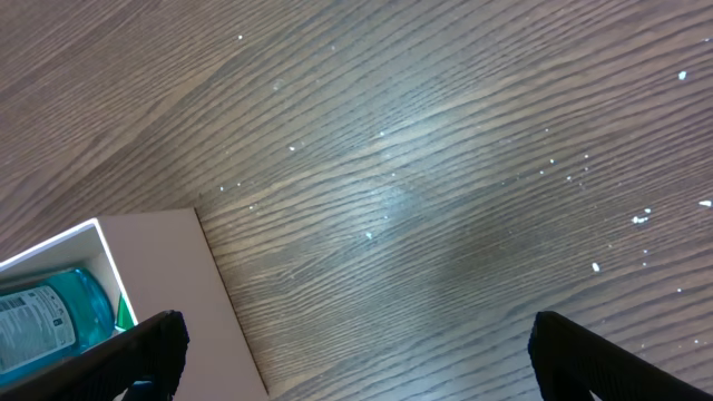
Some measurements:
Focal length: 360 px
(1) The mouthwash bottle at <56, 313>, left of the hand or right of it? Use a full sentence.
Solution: The mouthwash bottle at <56, 313> is positioned to the gripper's left.
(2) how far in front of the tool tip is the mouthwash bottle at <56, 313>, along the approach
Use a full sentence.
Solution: Counting only the direction the gripper points, the mouthwash bottle at <56, 313> is ahead of the jaw tips by 16.6 centimeters.
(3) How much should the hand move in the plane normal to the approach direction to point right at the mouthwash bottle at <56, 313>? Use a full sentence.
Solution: The in-plane displacement from the gripper axis to the mouthwash bottle at <56, 313> amounts to 25.7 centimeters to the left and 14.7 centimeters down.
